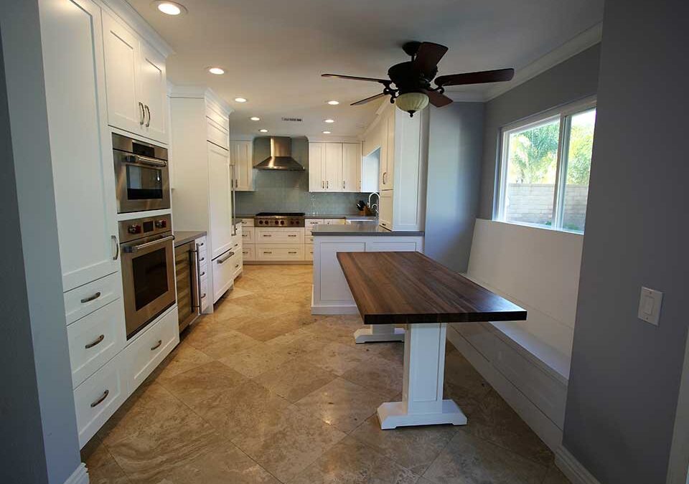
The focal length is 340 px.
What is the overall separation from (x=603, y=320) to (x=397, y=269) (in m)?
1.26

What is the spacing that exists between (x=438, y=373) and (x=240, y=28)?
2520mm

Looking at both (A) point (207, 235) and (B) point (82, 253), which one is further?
(A) point (207, 235)

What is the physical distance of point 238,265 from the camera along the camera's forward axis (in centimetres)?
519

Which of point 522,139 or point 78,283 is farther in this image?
point 522,139

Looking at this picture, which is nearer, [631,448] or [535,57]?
[631,448]

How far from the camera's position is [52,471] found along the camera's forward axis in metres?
1.38

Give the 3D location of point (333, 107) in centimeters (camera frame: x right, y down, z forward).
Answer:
(-14, -167, 429)

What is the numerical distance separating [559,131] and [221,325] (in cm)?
350

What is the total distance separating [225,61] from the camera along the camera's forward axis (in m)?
2.84

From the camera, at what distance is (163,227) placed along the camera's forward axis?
2.56 metres

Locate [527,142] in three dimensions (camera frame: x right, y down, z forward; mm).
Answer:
(1667, -910, 3146)

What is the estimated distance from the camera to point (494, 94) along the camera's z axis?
348 cm

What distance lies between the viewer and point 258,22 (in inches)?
86.2

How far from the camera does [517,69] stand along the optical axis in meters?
2.95

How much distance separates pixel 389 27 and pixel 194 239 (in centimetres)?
249

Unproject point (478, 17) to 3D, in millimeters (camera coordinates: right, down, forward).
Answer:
(821, -1378, 2115)

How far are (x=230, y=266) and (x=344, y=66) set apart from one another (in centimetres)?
293

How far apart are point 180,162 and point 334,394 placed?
9.33 feet

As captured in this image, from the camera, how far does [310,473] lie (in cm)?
166

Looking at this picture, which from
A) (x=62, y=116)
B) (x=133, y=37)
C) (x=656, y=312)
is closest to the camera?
(x=656, y=312)

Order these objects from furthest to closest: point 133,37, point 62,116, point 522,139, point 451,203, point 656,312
point 451,203, point 522,139, point 133,37, point 62,116, point 656,312

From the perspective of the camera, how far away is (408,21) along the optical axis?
7.10 feet
